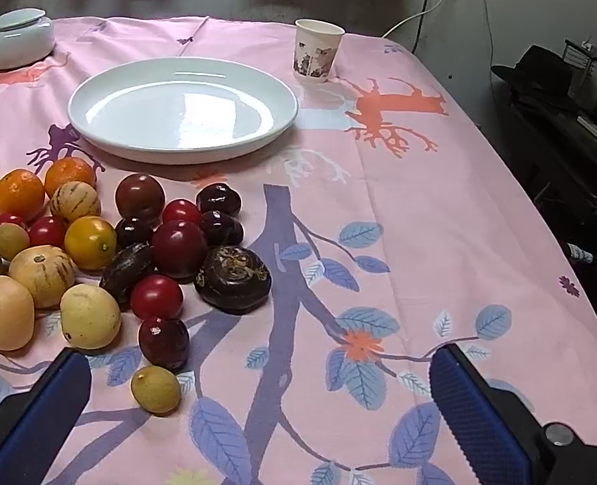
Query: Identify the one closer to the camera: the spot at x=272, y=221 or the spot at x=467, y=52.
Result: the spot at x=272, y=221
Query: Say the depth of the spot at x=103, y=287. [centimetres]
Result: 23.0 centimeters
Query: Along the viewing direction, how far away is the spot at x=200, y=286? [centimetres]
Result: 25.8 centimeters
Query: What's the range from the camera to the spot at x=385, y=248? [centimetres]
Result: 32.9 centimeters
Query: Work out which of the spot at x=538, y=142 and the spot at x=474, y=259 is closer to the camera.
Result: the spot at x=474, y=259
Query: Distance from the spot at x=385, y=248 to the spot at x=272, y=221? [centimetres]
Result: 9.5 centimeters
